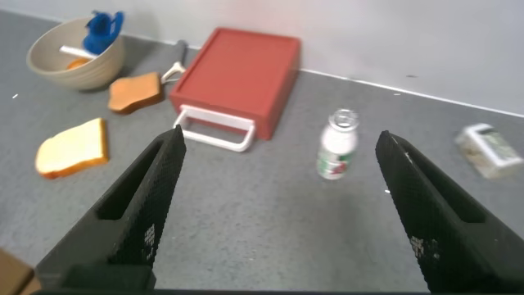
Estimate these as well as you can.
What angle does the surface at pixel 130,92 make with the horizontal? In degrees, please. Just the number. 2
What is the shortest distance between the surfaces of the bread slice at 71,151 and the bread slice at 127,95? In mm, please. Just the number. 28
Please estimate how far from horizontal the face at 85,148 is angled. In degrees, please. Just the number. 1
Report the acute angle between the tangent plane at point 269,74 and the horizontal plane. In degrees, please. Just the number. 1
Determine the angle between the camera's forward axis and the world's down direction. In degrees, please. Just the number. 33
